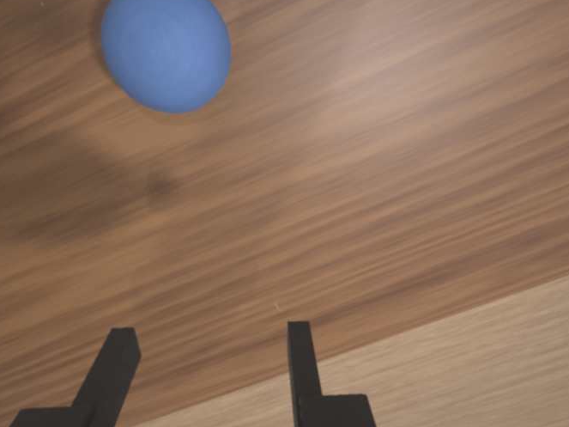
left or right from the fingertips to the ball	left
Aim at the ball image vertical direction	up
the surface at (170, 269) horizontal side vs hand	left
